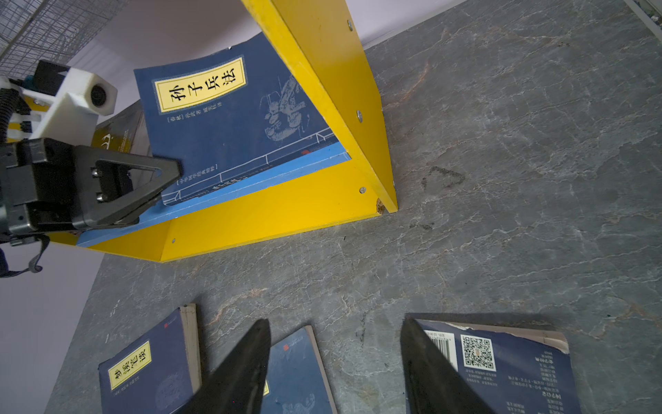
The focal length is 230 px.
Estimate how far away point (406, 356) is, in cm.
8.1
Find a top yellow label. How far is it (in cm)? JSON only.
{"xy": [182, 92], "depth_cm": 23.3}
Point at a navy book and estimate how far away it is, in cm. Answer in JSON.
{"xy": [233, 118], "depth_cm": 22.7}
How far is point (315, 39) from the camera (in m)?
0.139
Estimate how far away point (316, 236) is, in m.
0.348
